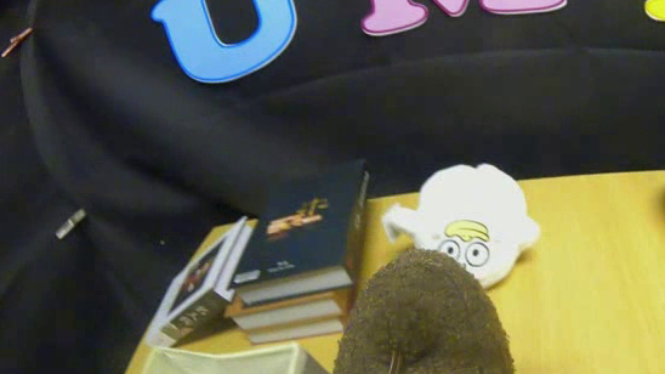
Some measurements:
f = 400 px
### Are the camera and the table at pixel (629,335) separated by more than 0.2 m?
yes

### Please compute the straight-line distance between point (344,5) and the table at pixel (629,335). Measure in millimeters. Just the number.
753

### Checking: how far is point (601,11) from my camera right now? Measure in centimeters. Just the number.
55.1

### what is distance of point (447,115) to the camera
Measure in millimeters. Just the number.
748

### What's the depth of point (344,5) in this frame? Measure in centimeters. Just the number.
68.4

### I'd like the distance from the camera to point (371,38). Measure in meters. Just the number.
0.707

